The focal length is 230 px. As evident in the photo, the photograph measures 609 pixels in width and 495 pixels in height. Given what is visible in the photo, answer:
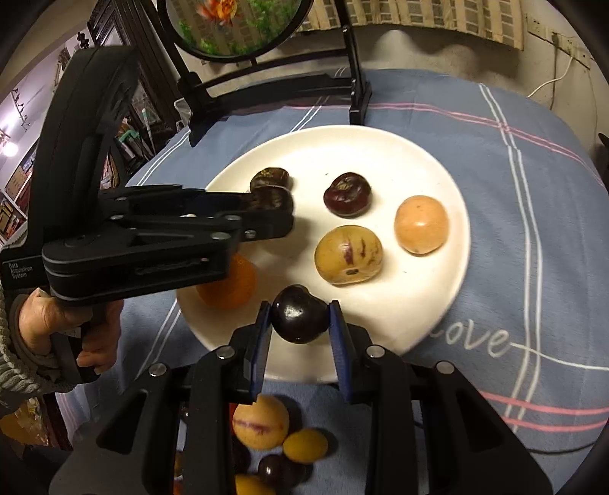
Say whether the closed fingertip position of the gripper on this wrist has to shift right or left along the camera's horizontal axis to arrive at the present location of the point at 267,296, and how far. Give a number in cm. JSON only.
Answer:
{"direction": "left", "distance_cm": 2.9}

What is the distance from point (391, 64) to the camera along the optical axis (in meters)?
0.671

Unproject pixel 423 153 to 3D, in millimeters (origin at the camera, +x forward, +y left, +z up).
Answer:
(182, -112, 88)

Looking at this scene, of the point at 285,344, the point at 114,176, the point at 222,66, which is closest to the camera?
the point at 285,344

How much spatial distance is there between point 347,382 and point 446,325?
4.34 inches

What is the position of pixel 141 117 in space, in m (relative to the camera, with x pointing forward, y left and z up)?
(1.233, 1.197, 0.980)

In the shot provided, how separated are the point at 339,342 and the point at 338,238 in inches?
2.77

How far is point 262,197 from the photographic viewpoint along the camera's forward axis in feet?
0.511

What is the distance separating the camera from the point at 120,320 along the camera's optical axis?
21.6cm

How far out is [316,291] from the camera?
0.174m

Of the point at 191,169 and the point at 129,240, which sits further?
the point at 191,169

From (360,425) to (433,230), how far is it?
0.141 metres

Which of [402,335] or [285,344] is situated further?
[285,344]

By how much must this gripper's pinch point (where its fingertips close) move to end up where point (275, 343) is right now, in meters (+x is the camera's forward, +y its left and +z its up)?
(0.027, 0.020, -0.031)

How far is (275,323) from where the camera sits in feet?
0.373

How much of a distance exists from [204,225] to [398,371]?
0.314 feet

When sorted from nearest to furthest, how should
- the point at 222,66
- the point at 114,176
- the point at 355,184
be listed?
the point at 355,184 → the point at 222,66 → the point at 114,176

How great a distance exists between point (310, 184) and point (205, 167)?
0.648ft

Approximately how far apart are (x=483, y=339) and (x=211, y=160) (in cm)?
40.8

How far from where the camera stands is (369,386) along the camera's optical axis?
64 mm

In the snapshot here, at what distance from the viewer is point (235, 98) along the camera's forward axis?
38.6 centimetres

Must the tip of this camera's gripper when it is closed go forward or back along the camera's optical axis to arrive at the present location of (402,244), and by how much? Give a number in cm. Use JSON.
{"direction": "forward", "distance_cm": 3.3}

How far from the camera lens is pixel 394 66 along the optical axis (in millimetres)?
676

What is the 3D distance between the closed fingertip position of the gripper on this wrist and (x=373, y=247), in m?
0.058

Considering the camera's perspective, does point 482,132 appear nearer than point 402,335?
No

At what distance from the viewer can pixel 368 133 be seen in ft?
0.722

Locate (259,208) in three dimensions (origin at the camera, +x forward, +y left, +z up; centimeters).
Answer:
(15.2, 2.8, 2.7)
